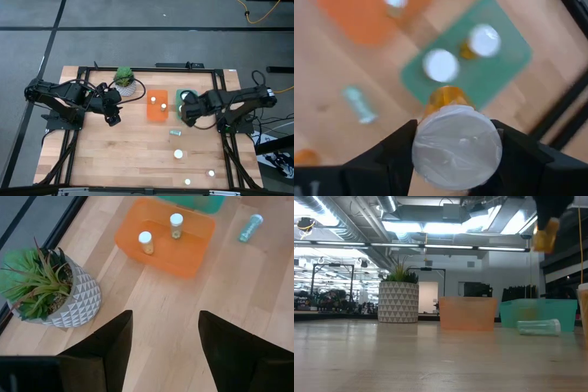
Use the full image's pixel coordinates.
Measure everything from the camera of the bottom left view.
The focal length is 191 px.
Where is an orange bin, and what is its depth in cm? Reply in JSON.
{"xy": [167, 237], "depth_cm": 45.9}
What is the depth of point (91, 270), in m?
0.46
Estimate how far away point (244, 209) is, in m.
0.45
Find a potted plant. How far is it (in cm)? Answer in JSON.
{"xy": [47, 290], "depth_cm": 29.1}
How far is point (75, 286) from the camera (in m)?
0.32
